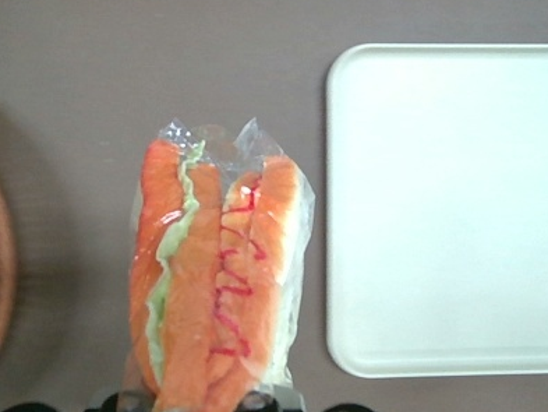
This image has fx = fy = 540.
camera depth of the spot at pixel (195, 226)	13.7 centimeters
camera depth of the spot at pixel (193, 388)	10.7 centimeters
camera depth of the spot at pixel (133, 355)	11.9 centimeters
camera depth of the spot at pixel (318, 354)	45.1 centimeters
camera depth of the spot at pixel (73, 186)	42.4 centimeters
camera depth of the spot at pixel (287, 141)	43.6 centimeters
